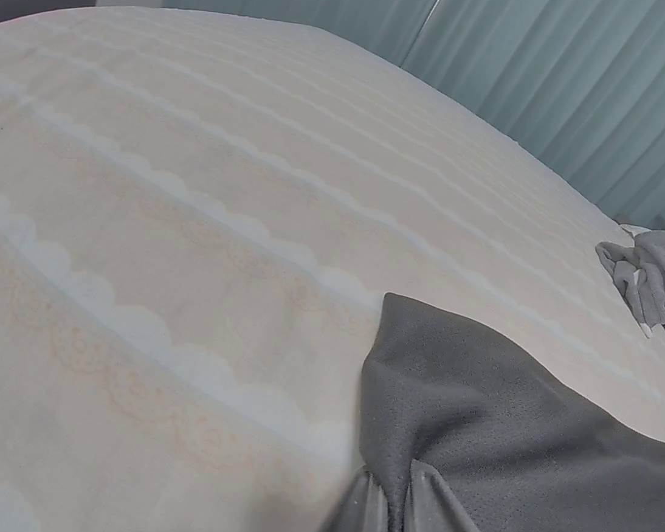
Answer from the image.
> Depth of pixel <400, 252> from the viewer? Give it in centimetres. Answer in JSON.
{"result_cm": 20.1}
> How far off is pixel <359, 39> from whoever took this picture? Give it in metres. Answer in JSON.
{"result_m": 1.369}
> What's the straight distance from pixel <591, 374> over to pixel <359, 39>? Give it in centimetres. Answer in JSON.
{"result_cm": 167.3}
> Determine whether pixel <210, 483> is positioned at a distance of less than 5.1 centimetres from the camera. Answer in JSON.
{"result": false}
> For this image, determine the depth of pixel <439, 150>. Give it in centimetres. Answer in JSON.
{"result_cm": 41.2}
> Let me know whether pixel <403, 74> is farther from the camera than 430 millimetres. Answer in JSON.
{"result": true}
